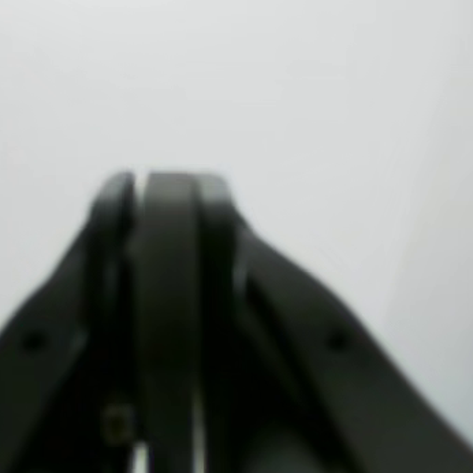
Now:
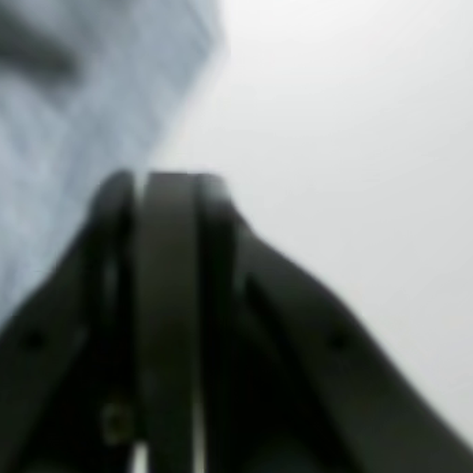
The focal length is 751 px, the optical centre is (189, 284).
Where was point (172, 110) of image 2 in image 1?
out of view
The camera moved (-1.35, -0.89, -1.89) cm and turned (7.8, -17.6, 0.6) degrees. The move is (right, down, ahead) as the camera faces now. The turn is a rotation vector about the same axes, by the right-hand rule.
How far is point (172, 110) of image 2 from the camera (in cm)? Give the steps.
In image 1: out of view, so can't triangulate
Estimated depth ~ 18.3 cm
